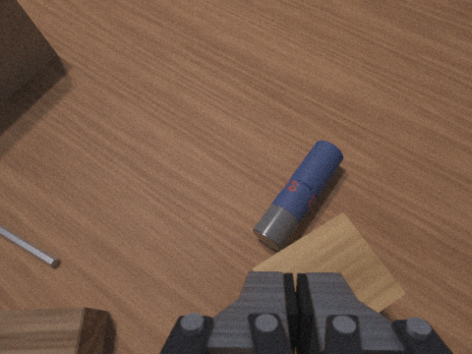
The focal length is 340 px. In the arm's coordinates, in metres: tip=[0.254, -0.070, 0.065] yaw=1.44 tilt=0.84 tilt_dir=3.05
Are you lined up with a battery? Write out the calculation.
Battery: pixel (298, 195)
Going straight down, the gripper lands at: (291, 302)
Gap right in the image: about 0.005 m
Gap up in the image: about 0.042 m
Image right, in the arm's axes = (cos(yaw), sin(yaw)) = (cos(1.44), sin(1.44)) = (0.130, 0.991)
Image up, in the arm's axes = (-sin(yaw), cos(yaw)) = (-0.991, 0.130)
Move = gap right * image right + gap up * image up = 0.005 * (0.130, 0.991) + 0.042 * (-0.991, 0.130) = (-0.041, 0.010) m
New position = tip + move = (0.254, -0.070) + (-0.041, 0.010) = (0.213, -0.060) m
Distance to move = sqrt((-0.041)^2 + 0.010^2) = 0.042 m
Lined up (within 0.02 m)? 0.042 >= 0.02, so no
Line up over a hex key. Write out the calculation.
Hex key: pixel (8, 236)
Going straight down, the gripper lands at: (291, 302)
Gap right in the image: about -0.120 m
Gap up in the image: about 0.028 m
Image right, in the arm's axes = (cos(yaw), sin(yaw)) = (cos(1.44), sin(1.44)) = (0.130, 0.991)
Image up, in the arm's axes = (-sin(yaw), cos(yaw)) = (-0.991, 0.130)
Move = gap right * image right + gap up * image up = -0.120 * (0.130, 0.991) + 0.028 * (-0.991, 0.130) = (-0.043, -0.115) m
New position = tip + move = (0.254, -0.070) + (-0.043, -0.115) = (0.211, -0.185) m
Distance to move = sqrt((-0.043)^2 + (-0.115)^2) = 0.123 m
Lined up already (within 0.02 m)? 0.123 >= 0.02, so no
